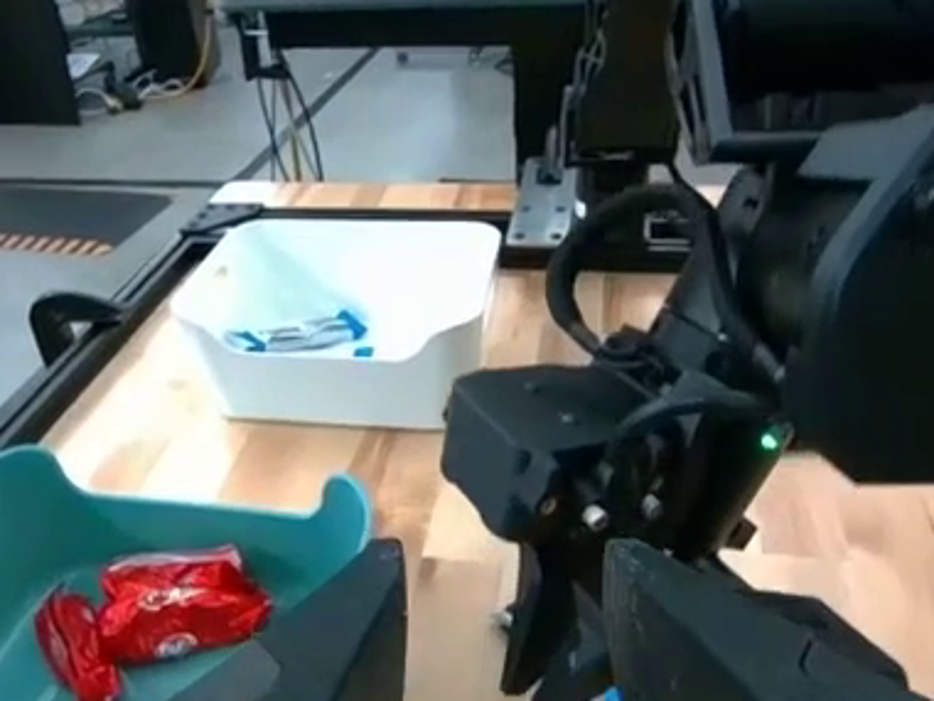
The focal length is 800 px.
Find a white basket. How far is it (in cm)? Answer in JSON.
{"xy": [414, 269], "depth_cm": 57.1}
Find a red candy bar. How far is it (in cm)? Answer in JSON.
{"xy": [65, 621], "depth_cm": 37.5}
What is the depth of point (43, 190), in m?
3.227
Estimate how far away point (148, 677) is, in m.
0.368
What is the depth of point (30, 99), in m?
3.766
